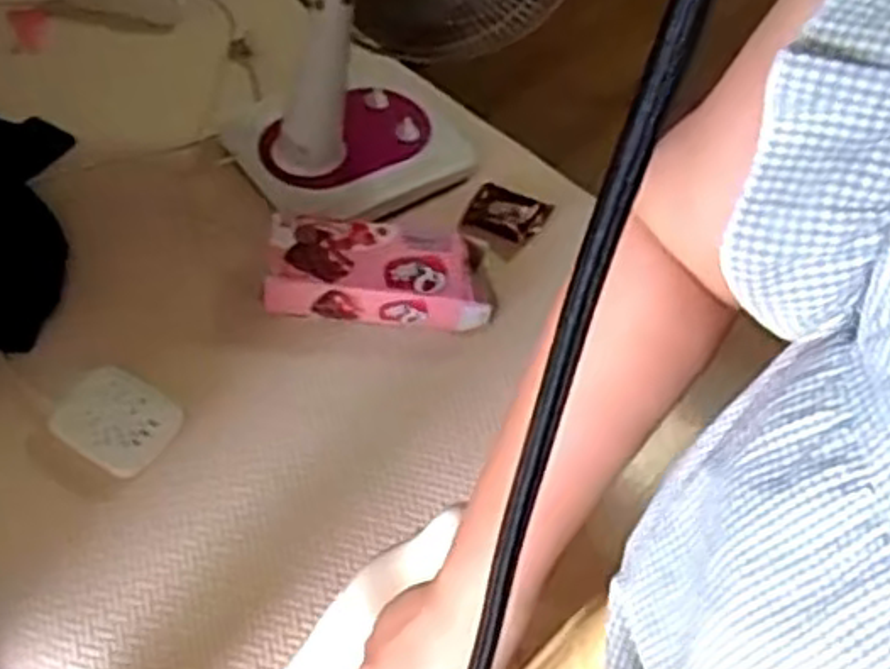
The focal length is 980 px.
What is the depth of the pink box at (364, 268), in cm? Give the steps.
Endpoints: (265, 271), (492, 296)
True size ≈ 27.1 cm
Size in the image = √((492 − 265)² + (296 − 271)²) = 228 px
Distance from the camera = focal length × true size ÷ size in the image = 980 × 27.1 ÷ 228 = 116.5 cm
